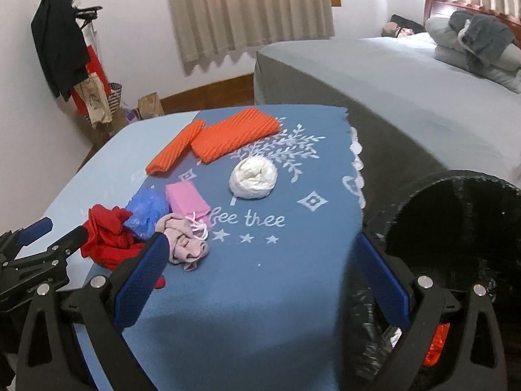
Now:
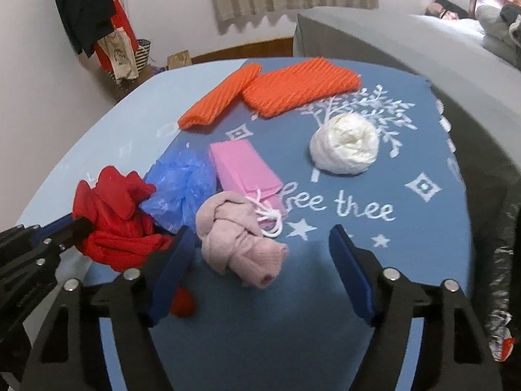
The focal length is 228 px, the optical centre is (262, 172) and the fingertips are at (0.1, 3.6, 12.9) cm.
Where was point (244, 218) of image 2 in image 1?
[182, 227]
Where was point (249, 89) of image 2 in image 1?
[195, 141]
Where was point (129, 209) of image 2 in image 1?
[119, 227]
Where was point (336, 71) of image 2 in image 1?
[261, 119]
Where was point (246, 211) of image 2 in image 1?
[183, 223]
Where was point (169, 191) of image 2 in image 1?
[140, 214]
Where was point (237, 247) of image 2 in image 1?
[177, 244]
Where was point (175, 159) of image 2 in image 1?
[143, 196]
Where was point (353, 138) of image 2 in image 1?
[253, 174]
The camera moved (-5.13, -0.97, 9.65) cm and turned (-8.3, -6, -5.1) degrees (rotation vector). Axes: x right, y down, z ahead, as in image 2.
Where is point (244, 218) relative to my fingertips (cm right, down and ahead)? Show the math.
In image 1: (182, 227)
Lens distortion: too large to triangulate
Depth by eye ≈ 12.5 cm
Right of the camera = (x - centre x) × depth / focal length = (244 - 262) × 12.5 / 228 = -1.0 cm
Down from the camera = (y - centre y) × depth / focal length = (218 - 172) × 12.5 / 228 = 2.5 cm
Offset = (right, down, depth) - fingertips = (-1.0, 2.5, 12.5) - (0.1, 3.6, 12.9) = (-1.1, -1.1, -0.4) cm
Between the fingers? maybe
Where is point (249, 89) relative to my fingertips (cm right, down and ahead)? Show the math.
In image 1: (195, 141)
Lens distortion: too large to triangulate
Depth by eye ≈ 27.9 cm
Right of the camera ≈ -1.7 cm
Down from the camera ≈ -10.7 cm
Offset = (right, down, depth) - fingertips = (-1.7, -10.7, 27.9) - (0.1, 3.6, 12.9) = (-1.8, -14.3, 15.0) cm
Between the fingers? no
